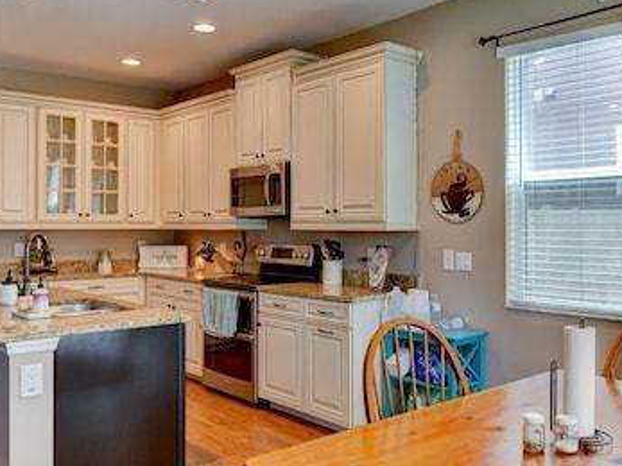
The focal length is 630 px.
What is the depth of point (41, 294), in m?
2.734
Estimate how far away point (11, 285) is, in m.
3.059
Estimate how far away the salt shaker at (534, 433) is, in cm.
150.5
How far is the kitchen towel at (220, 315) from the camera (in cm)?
467.0
